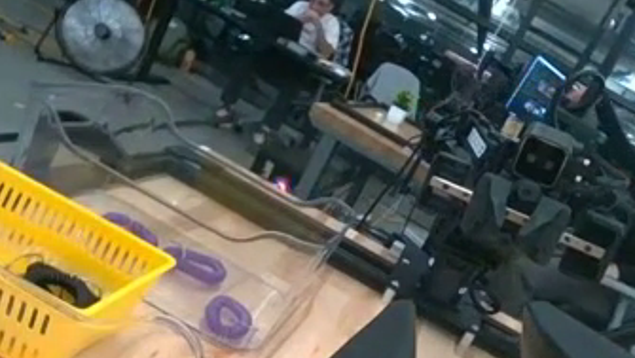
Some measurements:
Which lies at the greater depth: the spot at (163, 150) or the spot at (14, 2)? The spot at (14, 2).
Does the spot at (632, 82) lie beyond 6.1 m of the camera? No.
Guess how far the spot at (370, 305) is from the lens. Roughly 0.680 m.
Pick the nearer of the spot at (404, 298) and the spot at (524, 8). The spot at (404, 298).
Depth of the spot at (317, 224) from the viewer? Roughly 0.801 m.
